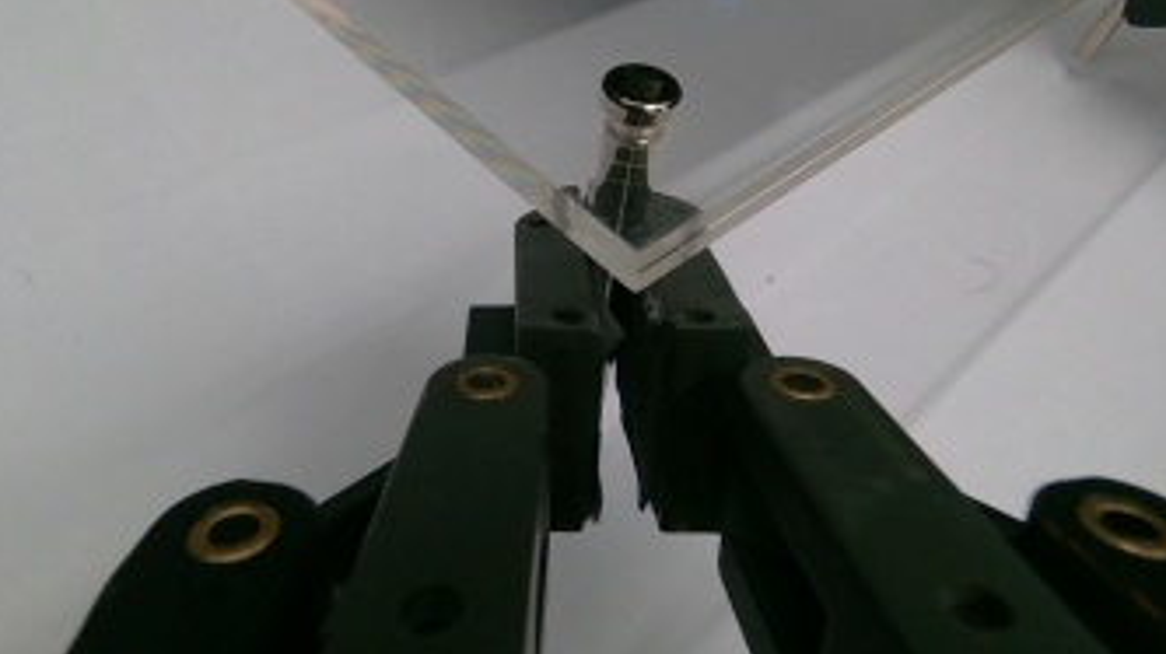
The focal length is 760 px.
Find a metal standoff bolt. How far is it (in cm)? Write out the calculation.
Location: (639, 89)
Opposite edges: (600, 218), (649, 68)
Apparent size = sqrt((649 - 600)**2 + (218 - 68)**2) = 158 px
Real size ~ 2.0 cm
Depth = focal length * real size / apparent size = 760 * 2.0 / 158 = 9.6 cm
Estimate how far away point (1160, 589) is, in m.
0.054
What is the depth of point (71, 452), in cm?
11.3
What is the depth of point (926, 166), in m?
0.195
